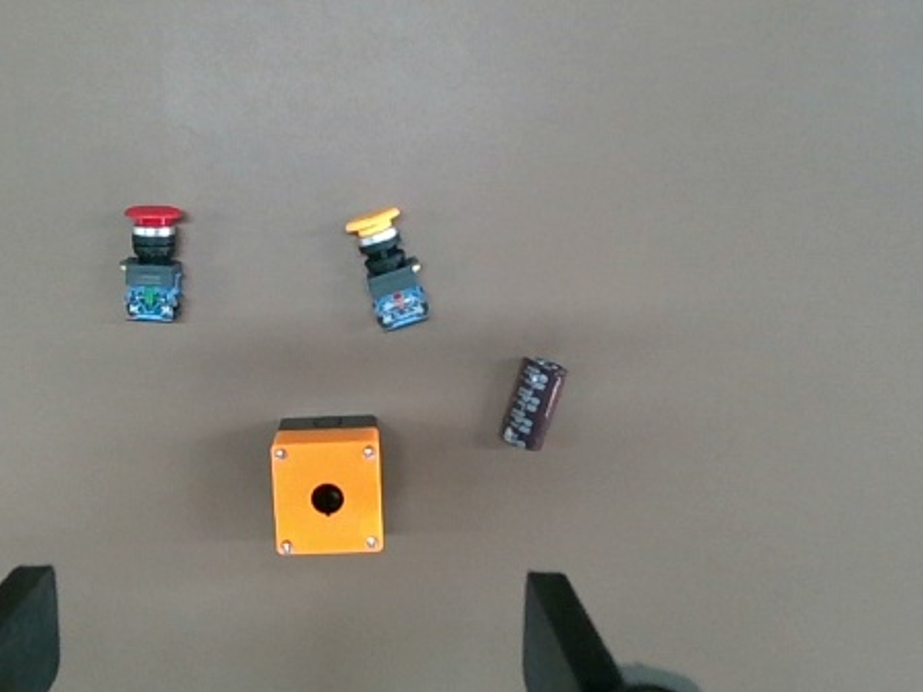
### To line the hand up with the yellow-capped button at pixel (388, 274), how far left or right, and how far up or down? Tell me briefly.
You'd go 40 millimetres to the right and 34 millimetres up.

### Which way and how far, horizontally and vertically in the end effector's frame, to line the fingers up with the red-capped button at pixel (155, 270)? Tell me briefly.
Shift 119 millimetres to the left and 36 millimetres up.

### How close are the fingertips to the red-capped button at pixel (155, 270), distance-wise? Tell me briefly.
It's 410 millimetres.

